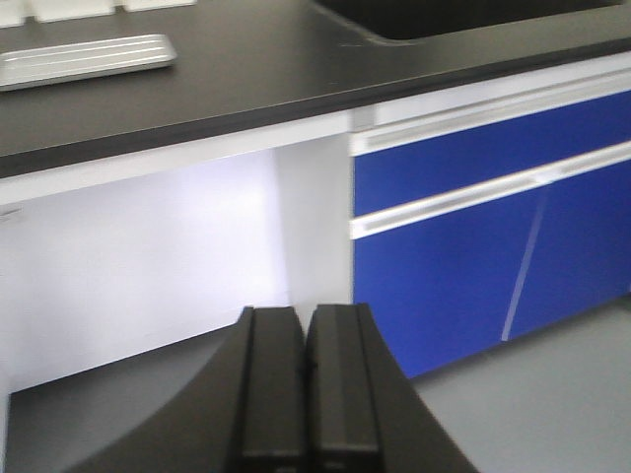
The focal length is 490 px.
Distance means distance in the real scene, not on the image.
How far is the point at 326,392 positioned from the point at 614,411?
1.282 meters

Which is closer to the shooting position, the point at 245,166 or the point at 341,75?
the point at 341,75

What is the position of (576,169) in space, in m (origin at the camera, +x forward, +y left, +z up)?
(0.847, -0.467, 0.080)

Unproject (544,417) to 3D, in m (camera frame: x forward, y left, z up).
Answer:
(1.084, -0.528, -0.446)

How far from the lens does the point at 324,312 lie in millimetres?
111

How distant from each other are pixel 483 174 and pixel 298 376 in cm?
72.7

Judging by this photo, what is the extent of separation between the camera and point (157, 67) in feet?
2.167

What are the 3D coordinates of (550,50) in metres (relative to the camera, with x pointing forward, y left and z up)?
(0.675, -0.337, 0.229)

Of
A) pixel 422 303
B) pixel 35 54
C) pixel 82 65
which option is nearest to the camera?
pixel 82 65

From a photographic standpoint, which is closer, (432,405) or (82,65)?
(82,65)

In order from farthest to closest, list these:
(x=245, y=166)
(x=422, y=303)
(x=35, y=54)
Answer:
(x=245, y=166)
(x=422, y=303)
(x=35, y=54)

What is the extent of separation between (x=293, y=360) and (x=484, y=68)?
635 millimetres

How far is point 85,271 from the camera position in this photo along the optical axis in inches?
39.53

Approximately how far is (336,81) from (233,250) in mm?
617

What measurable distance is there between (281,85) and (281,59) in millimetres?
92

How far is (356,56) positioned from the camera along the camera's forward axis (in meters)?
0.681

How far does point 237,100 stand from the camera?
569 millimetres

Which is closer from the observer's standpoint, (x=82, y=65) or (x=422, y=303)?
(x=82, y=65)

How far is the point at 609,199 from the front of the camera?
94.4 centimetres

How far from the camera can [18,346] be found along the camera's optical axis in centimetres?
106.6

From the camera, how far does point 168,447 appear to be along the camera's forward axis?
0.070m

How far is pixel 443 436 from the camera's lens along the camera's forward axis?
76mm

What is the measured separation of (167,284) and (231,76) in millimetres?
625
